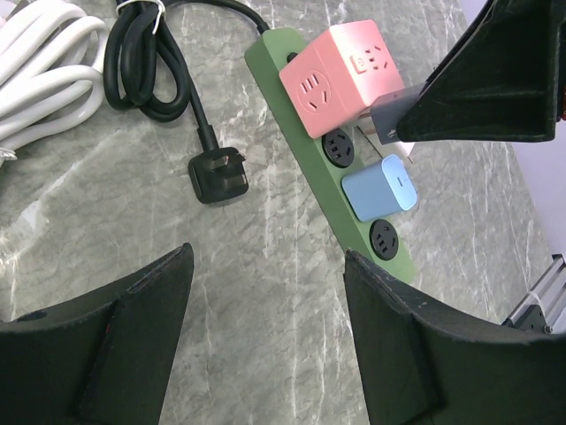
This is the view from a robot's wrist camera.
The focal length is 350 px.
Taking x as the pixel column, increasing rightward, which object would argmax over x return: the strip or the black plug?
the strip
Which object has less sideways clearance from the picture's left border, the black plug or the pink cube adapter?
the black plug
If the blue charger were removed, would the number of items to the left of the gripper, from the camera's view, go down?
no
After mirroring the image top-to-bottom, is the blue charger on the right or left side?
right
